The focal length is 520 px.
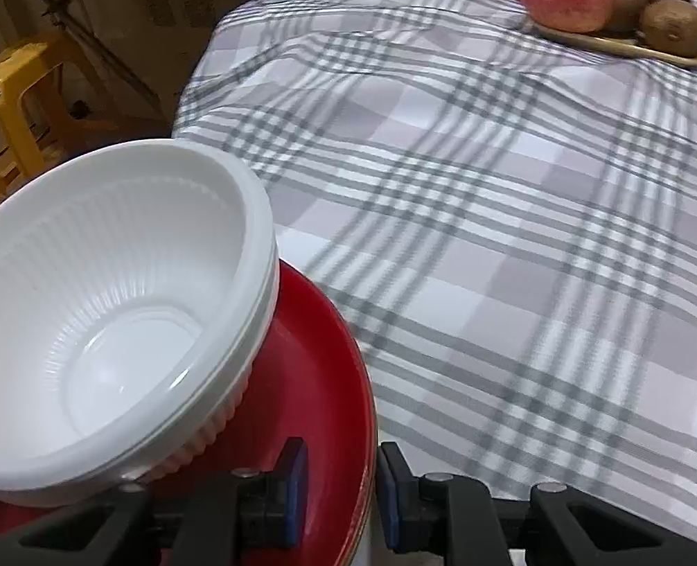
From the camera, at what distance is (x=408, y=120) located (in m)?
0.304

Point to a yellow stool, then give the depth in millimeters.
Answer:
[16, 107], 952 millimeters

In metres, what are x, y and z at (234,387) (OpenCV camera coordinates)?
(-0.026, 0.023, 0.113)

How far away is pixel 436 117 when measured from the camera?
30.4 cm

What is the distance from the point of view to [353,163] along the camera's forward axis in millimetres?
285

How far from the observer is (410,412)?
0.191m

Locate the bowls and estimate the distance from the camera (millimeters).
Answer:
(99, 328), 171 millimeters

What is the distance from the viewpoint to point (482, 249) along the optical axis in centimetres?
23.5

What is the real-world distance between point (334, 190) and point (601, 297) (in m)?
0.146

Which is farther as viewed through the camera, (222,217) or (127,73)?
(127,73)

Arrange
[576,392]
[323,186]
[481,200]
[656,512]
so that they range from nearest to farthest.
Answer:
[656,512]
[576,392]
[481,200]
[323,186]

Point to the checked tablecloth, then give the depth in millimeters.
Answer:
(570, 204), 245 millimeters

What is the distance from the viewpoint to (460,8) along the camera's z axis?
416mm

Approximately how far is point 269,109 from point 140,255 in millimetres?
176

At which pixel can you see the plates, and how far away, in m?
(321, 371), 0.160 m

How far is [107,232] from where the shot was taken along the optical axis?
0.169 meters

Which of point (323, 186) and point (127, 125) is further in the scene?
point (127, 125)

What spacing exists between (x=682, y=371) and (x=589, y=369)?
0.044m

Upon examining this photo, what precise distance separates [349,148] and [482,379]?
161mm

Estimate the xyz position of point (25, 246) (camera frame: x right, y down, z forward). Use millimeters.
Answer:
(-114, -15, 158)

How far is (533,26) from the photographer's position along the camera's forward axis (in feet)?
1.242
